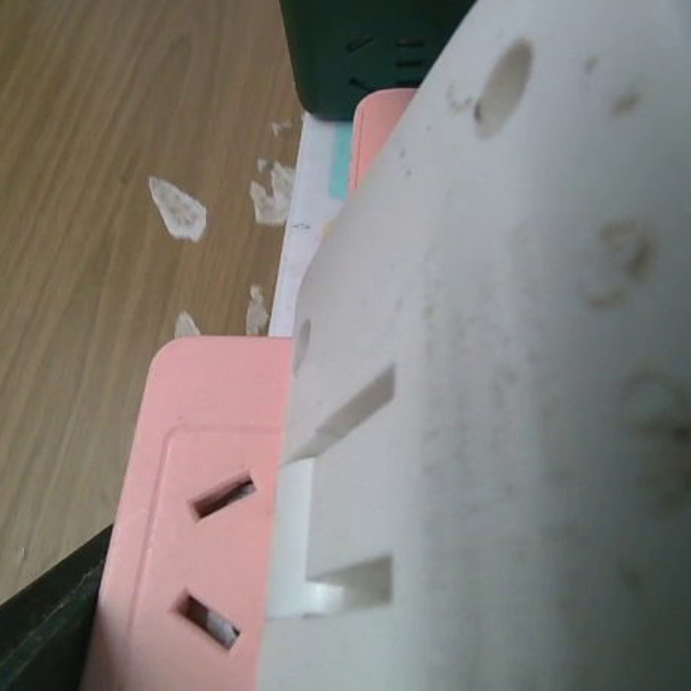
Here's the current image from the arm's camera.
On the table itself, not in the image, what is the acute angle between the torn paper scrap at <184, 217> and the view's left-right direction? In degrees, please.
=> About 48°.
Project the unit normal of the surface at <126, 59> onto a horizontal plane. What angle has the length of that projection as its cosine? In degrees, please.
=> About 90°.
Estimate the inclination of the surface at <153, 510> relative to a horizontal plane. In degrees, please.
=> About 3°.
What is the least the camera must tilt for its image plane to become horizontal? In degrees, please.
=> About 28°.
